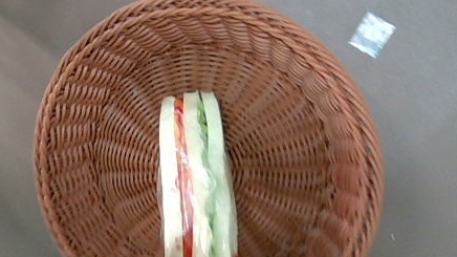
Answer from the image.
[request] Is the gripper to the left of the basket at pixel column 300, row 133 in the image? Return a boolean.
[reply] true
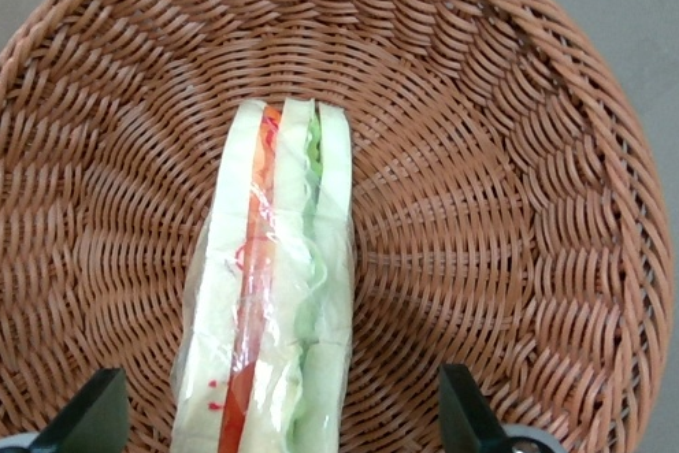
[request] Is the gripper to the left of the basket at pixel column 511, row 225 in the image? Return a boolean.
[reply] true
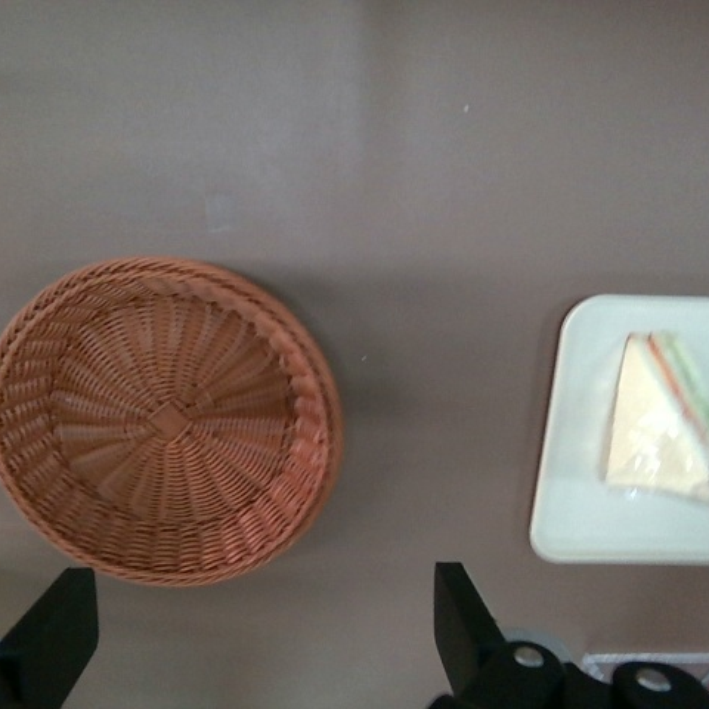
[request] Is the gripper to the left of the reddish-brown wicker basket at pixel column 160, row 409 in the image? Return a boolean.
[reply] false
